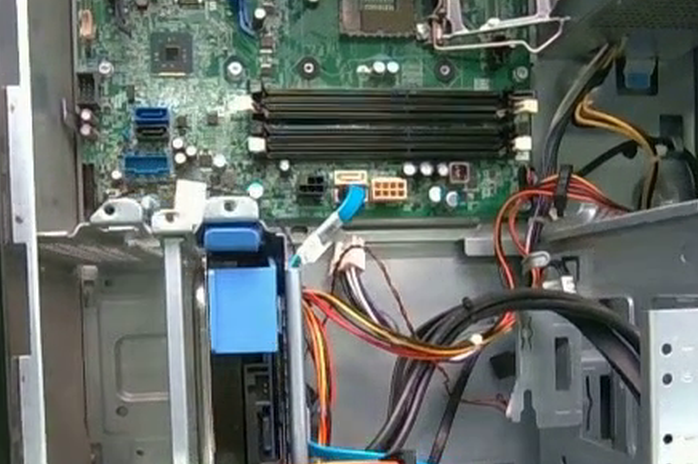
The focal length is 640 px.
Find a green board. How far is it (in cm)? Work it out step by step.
Position in the image: (180, 34)
Endpoints: (79, 71), (529, 71)
Size in the image = 529 - 79 = 450 px
Real size ≈ 24.4 cm
Depth = focal length × real size / size in the image = 640 × 24.4 / 450 = 34.7 cm
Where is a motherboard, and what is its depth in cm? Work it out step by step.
Position in the image: (258, 61)
Endpoints: (77, 72), (530, 72)
Size in the image = 530 - 77 = 453 px
Real size ≈ 24.5 cm
Depth = focal length × real size / size in the image = 640 × 24.5 / 453 = 34.6 cm
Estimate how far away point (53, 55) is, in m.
0.291
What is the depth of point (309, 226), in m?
0.353
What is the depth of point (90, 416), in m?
0.344
